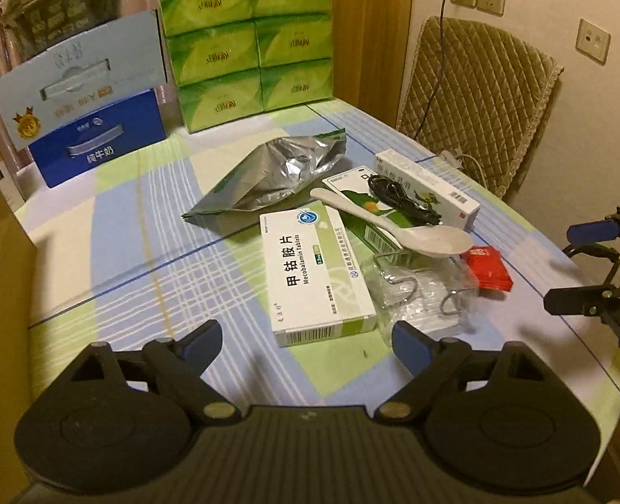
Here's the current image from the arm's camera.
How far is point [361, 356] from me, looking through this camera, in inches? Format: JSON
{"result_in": 7.9}

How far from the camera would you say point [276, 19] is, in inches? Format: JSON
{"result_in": 13.8}

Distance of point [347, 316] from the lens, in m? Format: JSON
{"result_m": 0.196}

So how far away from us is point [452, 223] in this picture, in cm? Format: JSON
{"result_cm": 26.8}

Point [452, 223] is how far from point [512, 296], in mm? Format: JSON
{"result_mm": 92}

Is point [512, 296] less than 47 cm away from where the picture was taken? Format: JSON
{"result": true}

